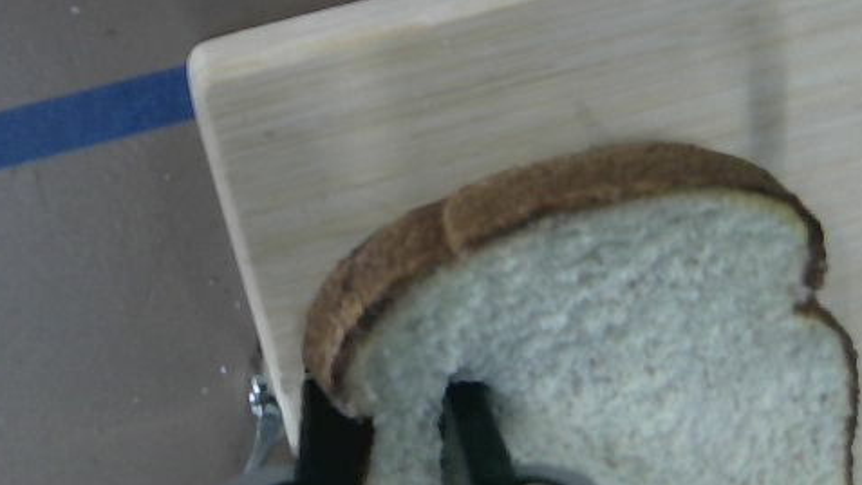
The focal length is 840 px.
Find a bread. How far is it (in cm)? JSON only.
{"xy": [624, 288], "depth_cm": 13.8}
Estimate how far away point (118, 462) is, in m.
0.169
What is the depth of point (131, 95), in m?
0.142
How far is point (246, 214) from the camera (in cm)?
13.8
